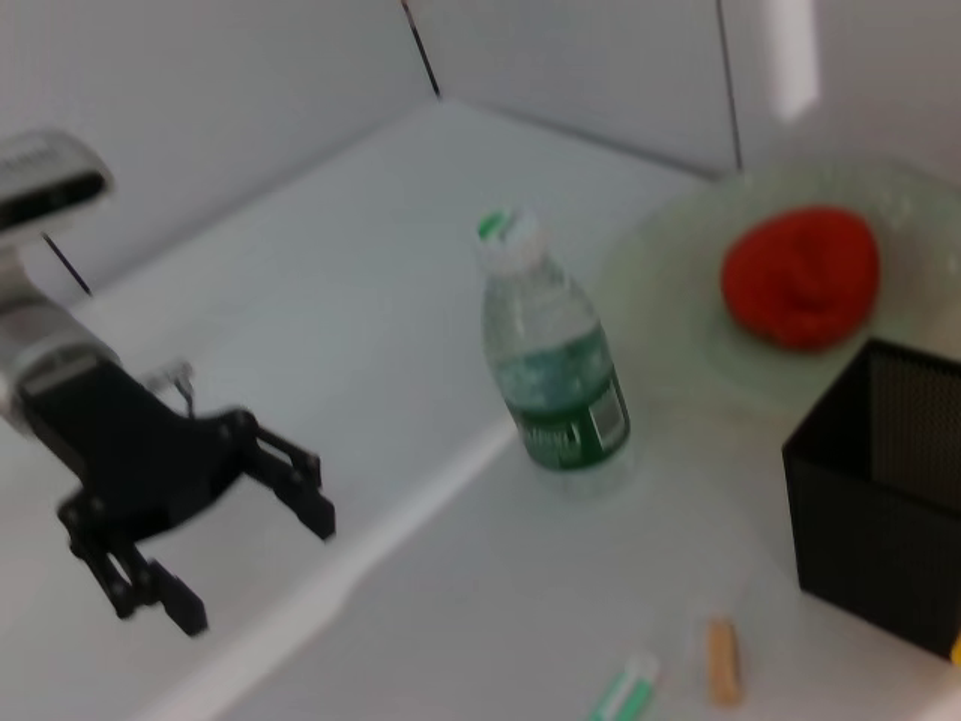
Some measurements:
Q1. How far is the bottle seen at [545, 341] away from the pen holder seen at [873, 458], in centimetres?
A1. Roughly 16.2 centimetres.

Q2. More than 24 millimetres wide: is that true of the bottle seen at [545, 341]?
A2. yep

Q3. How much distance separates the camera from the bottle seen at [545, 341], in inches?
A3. Somewhere near 16.7 inches.

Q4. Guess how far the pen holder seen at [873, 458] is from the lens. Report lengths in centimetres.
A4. 42.8 centimetres, roughly.

